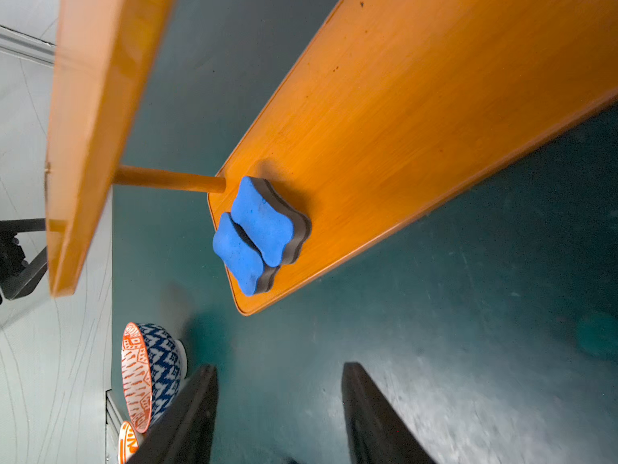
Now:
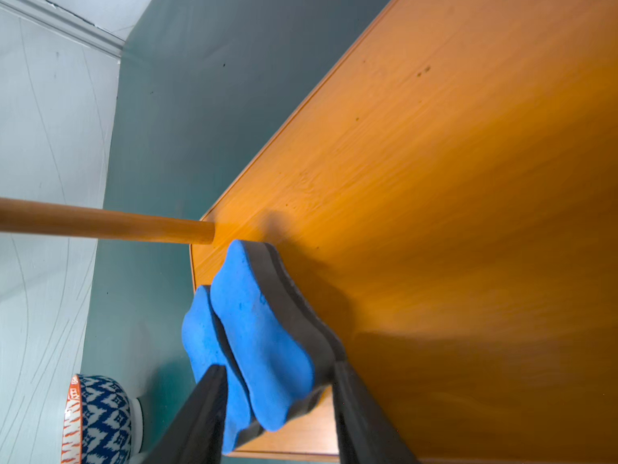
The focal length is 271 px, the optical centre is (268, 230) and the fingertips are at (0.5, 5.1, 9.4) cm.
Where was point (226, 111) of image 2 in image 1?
[221, 103]
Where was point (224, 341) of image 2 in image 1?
[244, 235]
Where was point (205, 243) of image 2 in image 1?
[220, 192]
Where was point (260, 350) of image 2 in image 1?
[265, 229]
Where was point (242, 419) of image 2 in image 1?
[259, 271]
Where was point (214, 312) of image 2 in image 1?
[235, 223]
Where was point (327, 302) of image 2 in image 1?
[298, 202]
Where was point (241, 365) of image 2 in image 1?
[255, 242]
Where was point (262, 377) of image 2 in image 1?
[268, 241]
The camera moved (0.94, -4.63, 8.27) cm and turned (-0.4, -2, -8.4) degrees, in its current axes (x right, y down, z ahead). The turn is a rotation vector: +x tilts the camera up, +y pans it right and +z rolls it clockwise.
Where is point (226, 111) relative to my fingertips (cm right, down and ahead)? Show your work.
Match in image 1: (221, 103)
Lens distortion: small, but non-square pixels can throw off triangulation
Depth: about 21.3 cm
Right of the camera: about -3.3 cm
Down from the camera: about -8.7 cm
Offset = (right, down, depth) - fingertips = (-3.3, -8.7, 21.3) - (0.5, 5.1, 9.4) = (-3.8, -13.8, 11.9) cm
Between the fingers? no
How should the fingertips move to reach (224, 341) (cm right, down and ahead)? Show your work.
Match in image 1: (244, 235)
Lens distortion: small
Without the rotation = (244, 235) rotated by (0.4, 2, 8.4) degrees = (253, 230)
Parallax in y = 230 - 341 = -111 px
Pixels from centre = 230 - 230 = 0 px
Depth = (focal length * move down - pixels from centre * move ahead) / parallax = (271 * (-4.63) - 0 * 8.27) / (-111) = (-1254.73 - 0) / (-111) = -1254.73 / (-111) = 11.3 cm
Right of the camera: about -1.9 cm
Down from the camera: about 4.3 cm
Offset = (right, down, depth) - fingertips = (-1.9, 4.3, 11.3) - (0.5, 5.1, 9.4) = (-2.4, -0.8, 1.9) cm
Between the fingers? no
